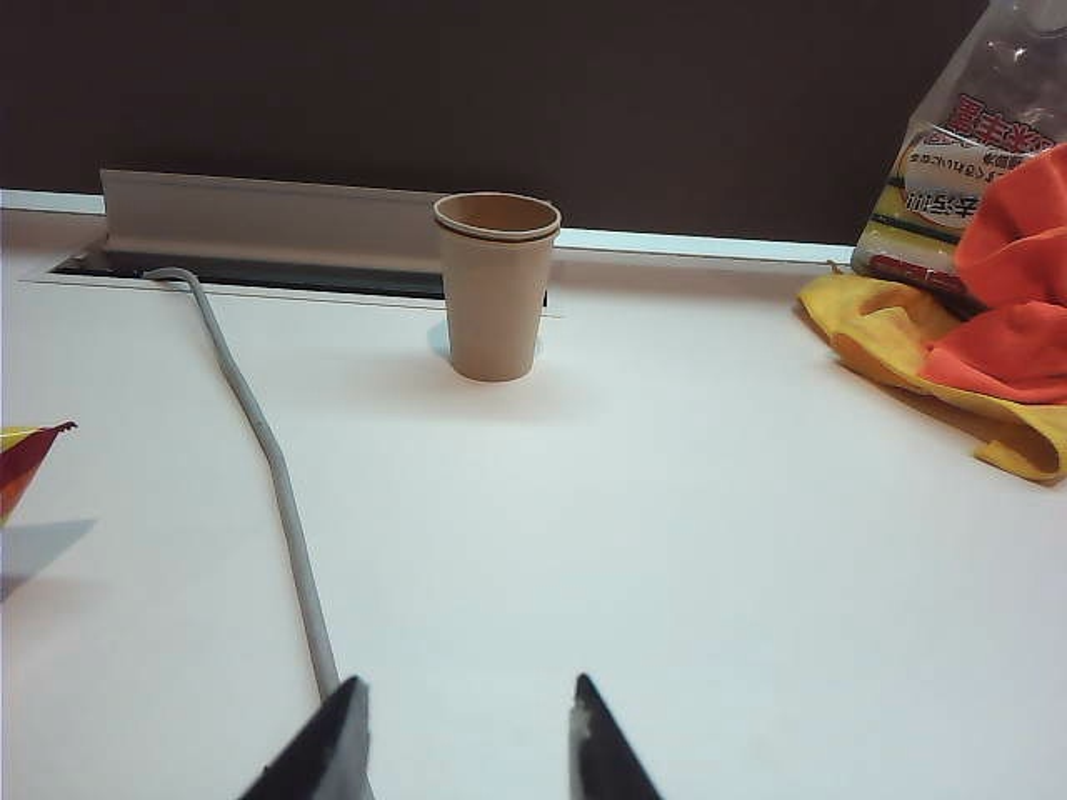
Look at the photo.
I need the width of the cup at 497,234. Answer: 6.0 cm
